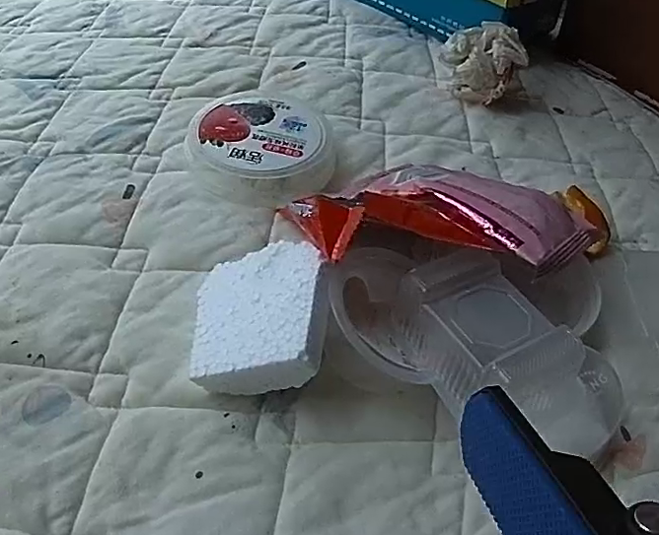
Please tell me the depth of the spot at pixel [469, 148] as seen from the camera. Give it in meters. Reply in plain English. The spot at pixel [469, 148] is at a depth of 0.41 metres.
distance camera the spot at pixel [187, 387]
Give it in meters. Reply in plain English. In this image, the depth of the spot at pixel [187, 387] is roughly 0.26 metres.
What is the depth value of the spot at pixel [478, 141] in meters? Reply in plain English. The distance from the camera to the spot at pixel [478, 141] is 0.41 metres.
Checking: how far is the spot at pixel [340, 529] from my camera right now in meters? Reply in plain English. The camera sees the spot at pixel [340, 529] at a depth of 0.23 metres.
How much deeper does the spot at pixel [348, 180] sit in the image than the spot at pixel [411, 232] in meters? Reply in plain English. Relative to the camera, the spot at pixel [348, 180] is deeper than the spot at pixel [411, 232] by 0.11 metres.
